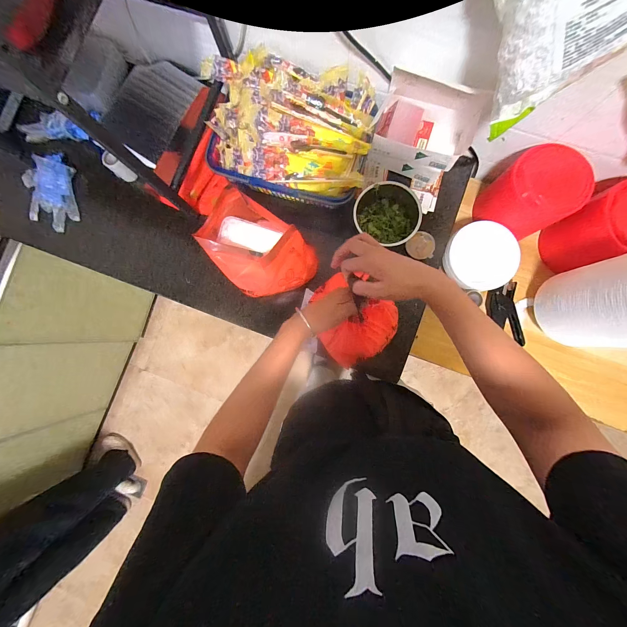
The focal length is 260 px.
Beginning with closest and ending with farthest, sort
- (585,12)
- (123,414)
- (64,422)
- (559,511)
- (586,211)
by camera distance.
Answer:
(559,511), (585,12), (586,211), (64,422), (123,414)

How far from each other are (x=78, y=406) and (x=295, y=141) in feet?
4.545

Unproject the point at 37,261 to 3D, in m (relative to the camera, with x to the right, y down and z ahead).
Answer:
(-0.903, -0.170, 0.862)

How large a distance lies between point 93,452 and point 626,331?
6.453 ft

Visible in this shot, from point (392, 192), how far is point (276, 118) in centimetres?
31.1

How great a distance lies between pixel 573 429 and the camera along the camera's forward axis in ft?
0.880

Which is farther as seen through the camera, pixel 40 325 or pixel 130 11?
pixel 40 325

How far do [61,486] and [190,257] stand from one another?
4.154 ft

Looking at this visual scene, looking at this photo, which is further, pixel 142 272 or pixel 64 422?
pixel 64 422

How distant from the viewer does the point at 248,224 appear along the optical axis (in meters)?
0.550

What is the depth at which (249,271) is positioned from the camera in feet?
1.786

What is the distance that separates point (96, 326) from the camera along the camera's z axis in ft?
3.743

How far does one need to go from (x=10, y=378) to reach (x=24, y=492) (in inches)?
22.17

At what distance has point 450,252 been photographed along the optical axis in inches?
24.04

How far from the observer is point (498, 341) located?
309 mm

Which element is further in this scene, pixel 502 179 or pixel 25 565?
pixel 25 565

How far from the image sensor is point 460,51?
0.449 metres

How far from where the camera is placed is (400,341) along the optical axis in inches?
23.69

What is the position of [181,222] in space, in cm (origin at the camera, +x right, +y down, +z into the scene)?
(-32.6, -22.5, 65.2)

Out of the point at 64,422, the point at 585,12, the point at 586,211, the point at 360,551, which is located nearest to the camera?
the point at 360,551

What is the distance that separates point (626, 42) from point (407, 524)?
56.6 cm

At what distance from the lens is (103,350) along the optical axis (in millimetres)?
1197

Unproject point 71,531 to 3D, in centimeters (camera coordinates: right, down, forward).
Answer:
(-90.8, 81.7, 98.9)
